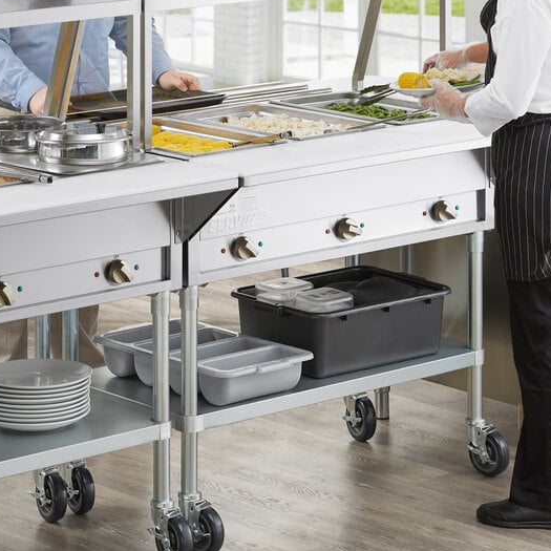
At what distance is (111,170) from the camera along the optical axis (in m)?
5.04

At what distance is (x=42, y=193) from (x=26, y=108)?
1671mm

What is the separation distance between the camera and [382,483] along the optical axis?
20.4 ft

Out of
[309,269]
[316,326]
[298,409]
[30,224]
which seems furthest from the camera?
[309,269]

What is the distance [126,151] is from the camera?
17.0ft

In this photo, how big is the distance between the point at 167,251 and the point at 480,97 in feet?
2.75

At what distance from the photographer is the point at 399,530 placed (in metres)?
5.68

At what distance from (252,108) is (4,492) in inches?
50.7

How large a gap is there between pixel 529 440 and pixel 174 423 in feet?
3.20

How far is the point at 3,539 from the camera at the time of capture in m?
5.60

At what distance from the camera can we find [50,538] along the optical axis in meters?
5.61

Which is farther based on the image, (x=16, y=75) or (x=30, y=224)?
(x=16, y=75)

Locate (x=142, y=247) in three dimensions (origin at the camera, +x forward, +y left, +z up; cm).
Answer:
(495, 30, 6)

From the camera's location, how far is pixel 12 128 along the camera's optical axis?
211 inches

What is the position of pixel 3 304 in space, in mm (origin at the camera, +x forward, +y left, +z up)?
(4599, 562, -61)

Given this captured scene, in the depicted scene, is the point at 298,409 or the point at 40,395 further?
the point at 298,409

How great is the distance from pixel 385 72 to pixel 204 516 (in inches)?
298

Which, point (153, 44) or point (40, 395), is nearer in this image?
point (40, 395)

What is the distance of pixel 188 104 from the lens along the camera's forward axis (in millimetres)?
6240

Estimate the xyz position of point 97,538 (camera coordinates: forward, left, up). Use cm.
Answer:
(560, 45, -66)

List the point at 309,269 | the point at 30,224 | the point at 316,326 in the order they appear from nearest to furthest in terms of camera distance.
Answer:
1. the point at 30,224
2. the point at 316,326
3. the point at 309,269

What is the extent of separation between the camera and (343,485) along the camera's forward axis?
618 centimetres

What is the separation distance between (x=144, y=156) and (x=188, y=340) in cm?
45
